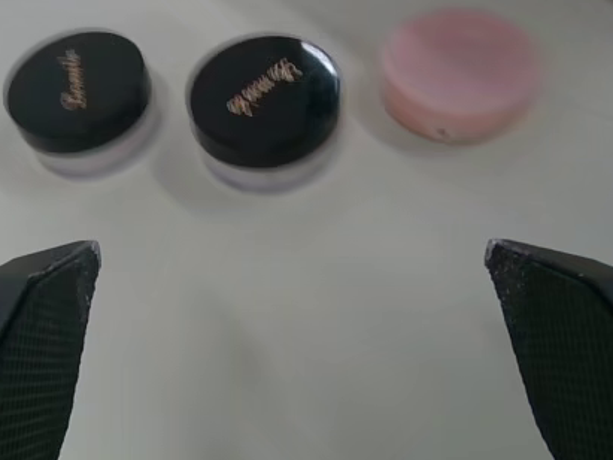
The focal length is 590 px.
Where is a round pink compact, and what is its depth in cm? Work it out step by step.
Pixel: (461, 69)
Endpoints: (385, 76), (539, 76)
Apparent size = 539 − 385 = 154 px
Real size ≈ 5.2 cm
Depth = focal length × real size ÷ apparent size = 590 × 5.2 ÷ 154 = 19.9 cm
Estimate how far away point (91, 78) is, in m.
0.210
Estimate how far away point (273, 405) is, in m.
0.153
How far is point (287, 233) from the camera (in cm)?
19.2
